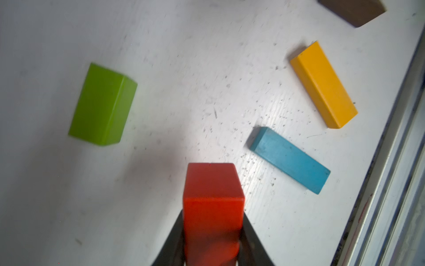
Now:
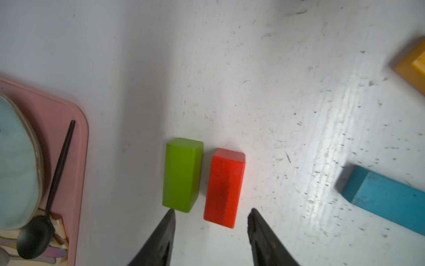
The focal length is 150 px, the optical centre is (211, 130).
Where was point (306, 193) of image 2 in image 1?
[225, 146]
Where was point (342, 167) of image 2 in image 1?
[252, 127]
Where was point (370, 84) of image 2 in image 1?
[276, 68]
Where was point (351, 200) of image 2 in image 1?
[254, 149]
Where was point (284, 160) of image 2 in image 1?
[212, 115]
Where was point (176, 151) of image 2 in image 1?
[102, 73]
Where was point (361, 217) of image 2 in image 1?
[260, 169]
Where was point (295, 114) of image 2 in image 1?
[226, 77]
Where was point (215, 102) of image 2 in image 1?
[158, 47]
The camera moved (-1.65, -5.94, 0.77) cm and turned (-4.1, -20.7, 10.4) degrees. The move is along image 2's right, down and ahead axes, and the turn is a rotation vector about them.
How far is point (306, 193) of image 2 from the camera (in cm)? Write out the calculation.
In image 1: (225, 146)
Lens distortion: small
With the camera's turn undone = (225, 146) rotated by (4.1, 20.7, -10.4) degrees = (286, 128)
Disparity in y = 128 − 193 = -65 px
Pixels from centre = 128 − 130 = -2 px
Depth = (focal length × move down − pixels from centre × move ahead) / disparity = (150 × (-5.94) − (-2) × 0.77) / (-65) = (-891 − (-1.54)) / (-65) = -889.46 / (-65) = 13.7 cm
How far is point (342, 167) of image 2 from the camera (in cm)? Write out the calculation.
In image 1: (252, 127)
Lens distortion: small
With the camera's turn undone = (252, 127) rotated by (4.1, 20.7, -10.4) degrees = (317, 100)
Disparity in y = 100 − 167 = -67 px
Pixels from centre = 100 − 130 = -30 px
Depth = (focal length × move down − pixels from centre × move ahead) / disparity = (150 × (-5.94) − (-30) × 0.77) / (-67) = (-891 − (-23.1)) / (-67) = -867.9 / (-67) = 13.0 cm
